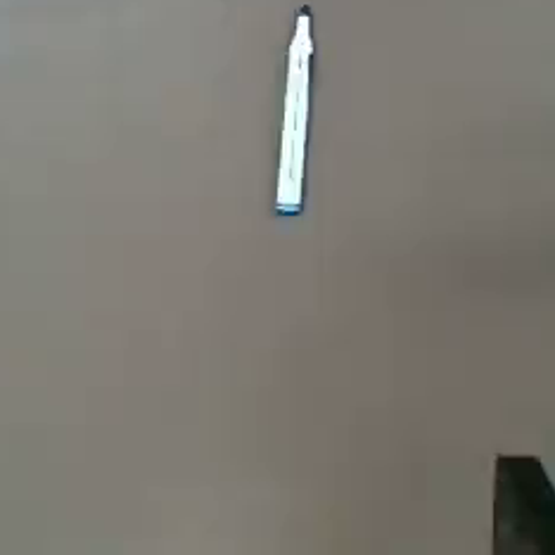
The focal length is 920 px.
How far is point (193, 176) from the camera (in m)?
0.615
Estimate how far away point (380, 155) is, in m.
0.608
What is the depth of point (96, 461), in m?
0.643
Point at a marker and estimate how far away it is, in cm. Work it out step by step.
Position in the image: (292, 115)
Opposite edges: (289, 215), (304, 4)
Size in the image = √((304 − 289)² + (215 − 4)²) = 212 px
Actual size ≈ 13.7 cm
Distance = focal length × actual size ÷ size in the image = 920 × 13.7 ÷ 212 = 59.5 cm
